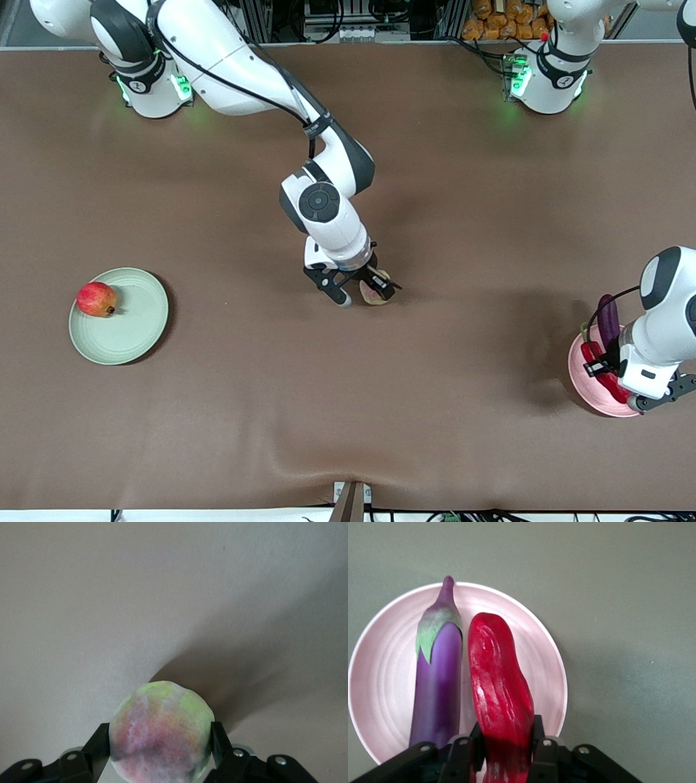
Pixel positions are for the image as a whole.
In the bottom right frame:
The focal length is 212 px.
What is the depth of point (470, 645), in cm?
12.3
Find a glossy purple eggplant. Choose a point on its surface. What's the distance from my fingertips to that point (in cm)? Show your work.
Where the fingertips would meet: at (510, 734), depth ≈ 16.4 cm
Glossy purple eggplant: at (437, 679), depth ≈ 16.2 cm
Ahead = object depth − fingertip depth = 16.2 − 16.4 = -0.2 cm
Right of the fingertips ≈ -5.6 cm
Down from the fingertips ≈ -4.3 cm
Straight-line distance = √(ahead² + right² + down²) = √((-0.2)² + (-5.6)² + (-4.3)²) = 7.1 cm
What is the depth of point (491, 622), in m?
0.123
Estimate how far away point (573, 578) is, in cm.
20.8
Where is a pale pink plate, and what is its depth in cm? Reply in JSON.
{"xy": [382, 668], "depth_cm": 20.3}
